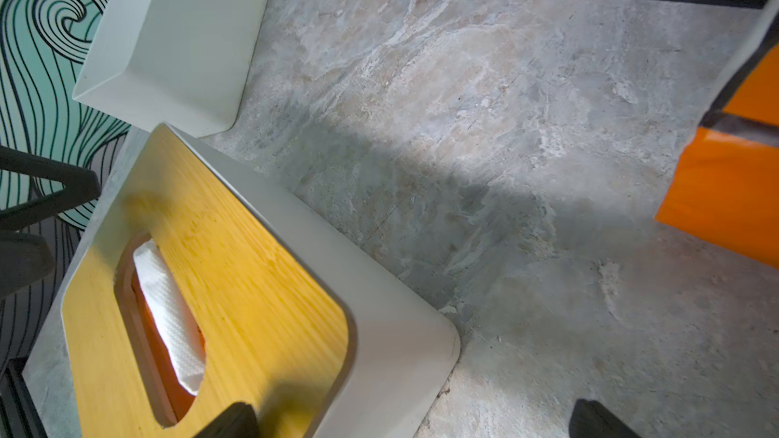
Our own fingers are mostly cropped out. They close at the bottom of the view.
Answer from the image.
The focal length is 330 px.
Given the gripper's current pointing direction, how far ahead of the fingertips is the sheet at pixel (169, 308)?
4.8 cm.
how much to nudge the hand left or right for the sheet at pixel (169, 308)
Left: 10.4 cm.
